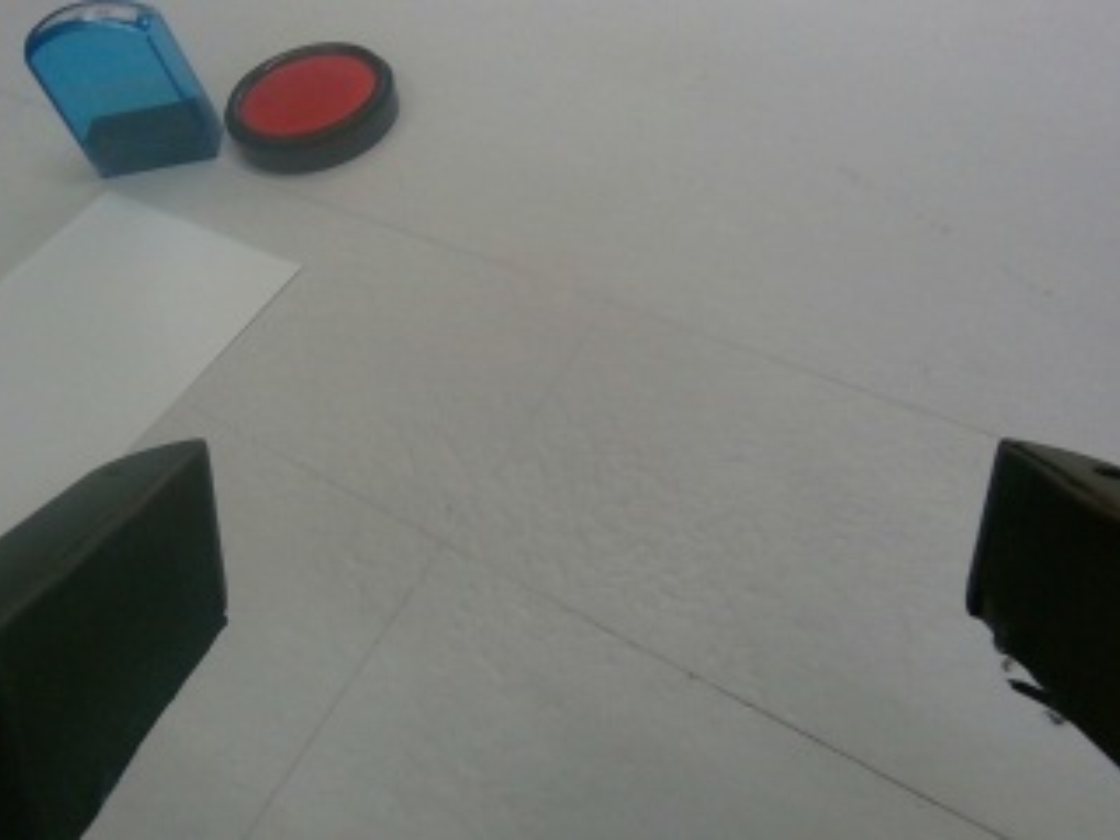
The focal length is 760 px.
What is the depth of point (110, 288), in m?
0.269
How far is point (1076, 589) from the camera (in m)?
0.071
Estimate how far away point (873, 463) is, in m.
0.195
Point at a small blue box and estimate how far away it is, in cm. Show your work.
Position in the image: (106, 57)
Opposite edges: (67, 121), (183, 56)
Span in the image = sqrt((183 - 67)^2 + (121 - 56)^2) = 133 px
True span ≈ 5.1 cm
Depth = focal length * true span / span in the image = 760 * 5.1 / 133 = 29.1 cm
